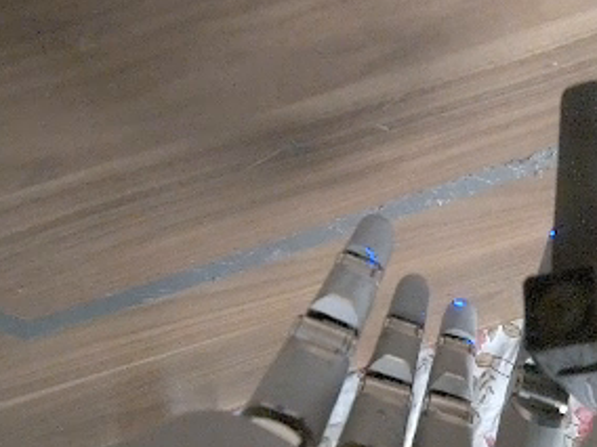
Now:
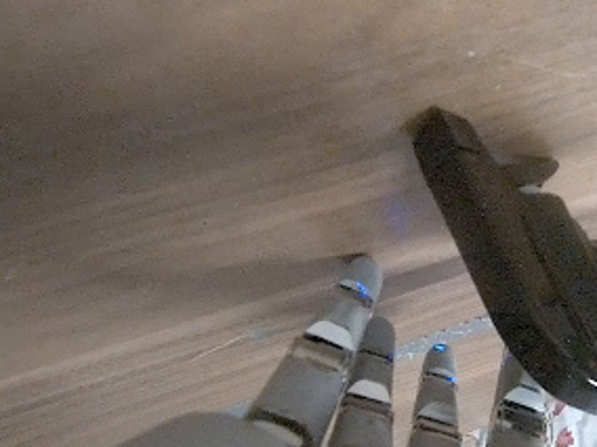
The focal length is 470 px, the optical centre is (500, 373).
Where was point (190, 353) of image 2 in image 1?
[237, 163]
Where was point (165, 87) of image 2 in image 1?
out of view
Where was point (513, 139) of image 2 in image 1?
out of view
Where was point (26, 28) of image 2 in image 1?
out of view
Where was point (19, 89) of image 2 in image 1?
out of view
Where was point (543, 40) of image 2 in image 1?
out of view
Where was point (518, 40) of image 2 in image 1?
out of view
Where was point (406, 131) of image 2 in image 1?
out of view
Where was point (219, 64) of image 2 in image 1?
out of view
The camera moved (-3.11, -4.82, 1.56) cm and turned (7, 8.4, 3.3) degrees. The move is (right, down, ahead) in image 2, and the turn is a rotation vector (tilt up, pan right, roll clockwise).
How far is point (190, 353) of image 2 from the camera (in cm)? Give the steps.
Same point in image 1: (237, 163)
Lens distortion: small, but non-square pixels can throw off triangulation
Estimated depth ≈ 18.8 cm
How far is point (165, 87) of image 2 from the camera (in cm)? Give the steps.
Same point in image 1: out of view, so can't triangulate
Estimated depth ≈ 10.2 cm
